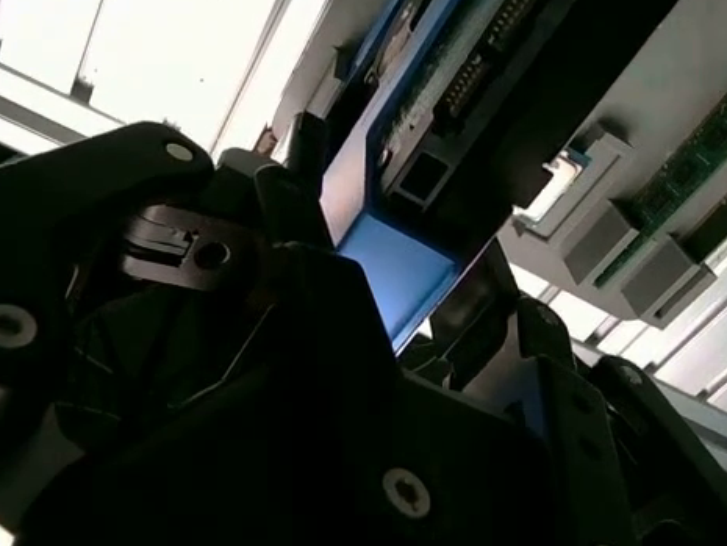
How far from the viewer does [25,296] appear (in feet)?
0.22

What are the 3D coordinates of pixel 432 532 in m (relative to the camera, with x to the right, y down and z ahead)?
(0.007, 0.026, 0.064)

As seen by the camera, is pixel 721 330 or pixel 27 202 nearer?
pixel 27 202

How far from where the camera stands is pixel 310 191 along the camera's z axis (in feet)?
0.39

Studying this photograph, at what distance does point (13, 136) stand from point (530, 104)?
0.806ft

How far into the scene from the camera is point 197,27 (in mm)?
241

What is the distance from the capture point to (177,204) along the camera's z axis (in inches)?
3.89

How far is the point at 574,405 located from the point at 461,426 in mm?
20

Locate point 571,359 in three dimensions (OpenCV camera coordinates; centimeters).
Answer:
(3.9, 1.6, 11.8)

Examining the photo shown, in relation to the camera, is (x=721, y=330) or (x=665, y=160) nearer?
(x=665, y=160)

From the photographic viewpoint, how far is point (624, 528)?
78 millimetres

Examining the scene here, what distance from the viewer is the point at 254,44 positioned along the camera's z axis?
0.803 ft

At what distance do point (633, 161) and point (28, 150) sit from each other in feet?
0.88

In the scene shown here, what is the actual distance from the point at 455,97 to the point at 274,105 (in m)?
0.17

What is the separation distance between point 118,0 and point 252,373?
21.1cm

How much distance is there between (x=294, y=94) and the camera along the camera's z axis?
25.1 centimetres

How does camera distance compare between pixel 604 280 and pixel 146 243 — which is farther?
pixel 604 280

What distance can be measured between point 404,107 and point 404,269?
0.04 meters

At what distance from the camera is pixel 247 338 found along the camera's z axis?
9.9cm

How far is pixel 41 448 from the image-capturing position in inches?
2.60

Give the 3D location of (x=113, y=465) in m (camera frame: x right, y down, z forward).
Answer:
(-0.025, 0.019, 0.062)

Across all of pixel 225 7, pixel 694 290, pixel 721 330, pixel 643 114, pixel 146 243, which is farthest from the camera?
pixel 721 330

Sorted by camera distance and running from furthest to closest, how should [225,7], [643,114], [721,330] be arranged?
[721,330], [643,114], [225,7]
